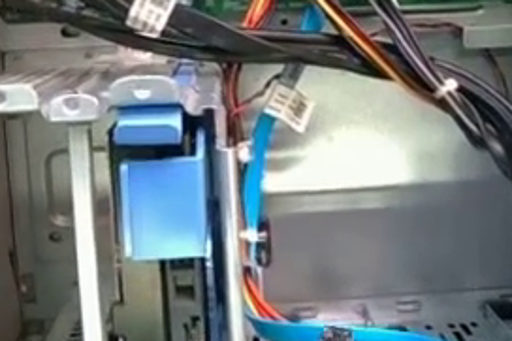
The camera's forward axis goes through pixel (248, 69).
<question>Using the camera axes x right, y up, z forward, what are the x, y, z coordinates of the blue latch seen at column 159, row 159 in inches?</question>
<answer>-0.9, -0.9, 7.5</answer>
